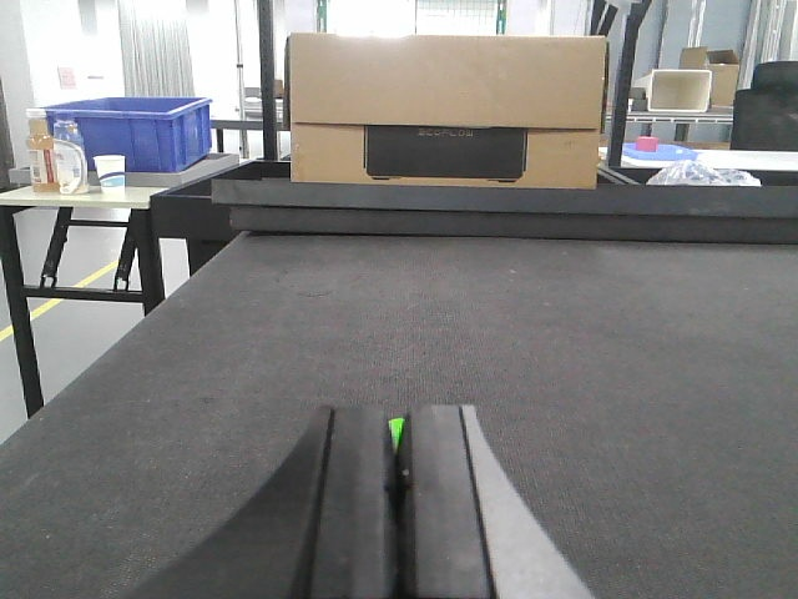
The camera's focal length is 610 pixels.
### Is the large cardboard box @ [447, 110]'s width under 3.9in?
No

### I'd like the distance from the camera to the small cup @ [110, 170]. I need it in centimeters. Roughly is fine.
Its depth is about 167cm.

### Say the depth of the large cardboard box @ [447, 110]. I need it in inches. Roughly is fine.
37in, roughly.

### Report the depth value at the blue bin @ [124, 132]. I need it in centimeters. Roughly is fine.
166cm from the camera.

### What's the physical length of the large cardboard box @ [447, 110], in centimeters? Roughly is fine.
Estimated 49cm.

